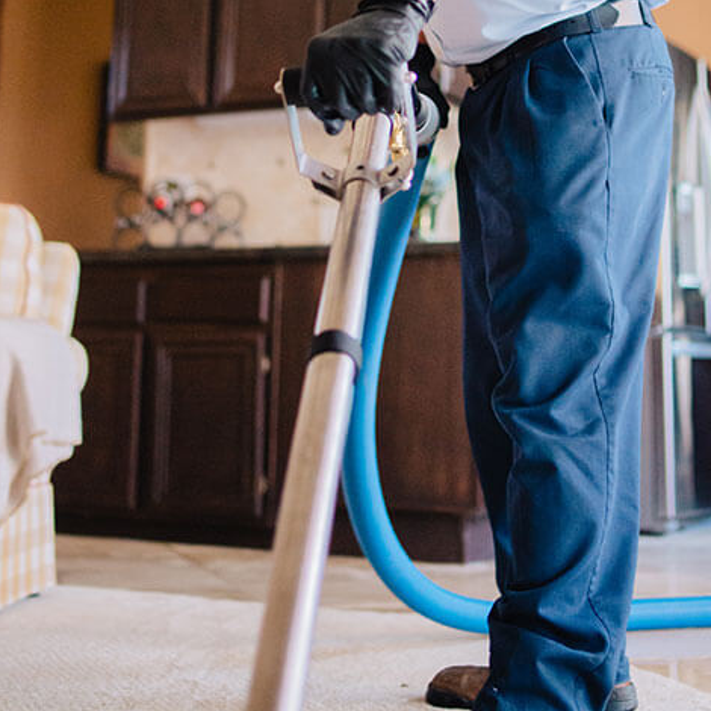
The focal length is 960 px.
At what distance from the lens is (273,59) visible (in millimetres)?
3742

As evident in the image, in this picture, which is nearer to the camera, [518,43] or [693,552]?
[518,43]

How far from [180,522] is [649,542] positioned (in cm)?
160

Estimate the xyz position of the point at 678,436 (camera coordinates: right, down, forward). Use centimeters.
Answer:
(119, 30, 353)

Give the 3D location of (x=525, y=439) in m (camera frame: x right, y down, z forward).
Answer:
(0.18, 0.09, 1.00)

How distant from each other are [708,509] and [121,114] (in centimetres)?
284

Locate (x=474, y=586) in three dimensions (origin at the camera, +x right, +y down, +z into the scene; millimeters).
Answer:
(292, 567, 2346)

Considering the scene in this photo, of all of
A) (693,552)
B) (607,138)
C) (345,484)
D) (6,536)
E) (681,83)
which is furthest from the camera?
(681,83)

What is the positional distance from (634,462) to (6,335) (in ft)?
3.68

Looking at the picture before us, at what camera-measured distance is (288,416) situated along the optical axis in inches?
121

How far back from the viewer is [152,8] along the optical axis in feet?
12.8

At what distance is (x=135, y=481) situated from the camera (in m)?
3.23

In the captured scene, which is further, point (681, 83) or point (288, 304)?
point (681, 83)

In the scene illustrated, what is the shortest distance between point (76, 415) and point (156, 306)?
145 centimetres

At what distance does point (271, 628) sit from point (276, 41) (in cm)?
345

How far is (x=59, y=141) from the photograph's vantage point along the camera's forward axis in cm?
593

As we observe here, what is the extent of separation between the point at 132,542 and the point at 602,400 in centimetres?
247

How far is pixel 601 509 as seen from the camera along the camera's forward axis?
39.5 inches

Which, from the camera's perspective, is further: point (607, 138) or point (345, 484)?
point (345, 484)

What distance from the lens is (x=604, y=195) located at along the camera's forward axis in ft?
3.44

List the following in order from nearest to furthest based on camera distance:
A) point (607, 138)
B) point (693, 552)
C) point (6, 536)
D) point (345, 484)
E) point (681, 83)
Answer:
point (607, 138) → point (345, 484) → point (6, 536) → point (693, 552) → point (681, 83)

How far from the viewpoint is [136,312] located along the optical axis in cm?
330

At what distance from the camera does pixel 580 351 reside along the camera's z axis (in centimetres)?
102
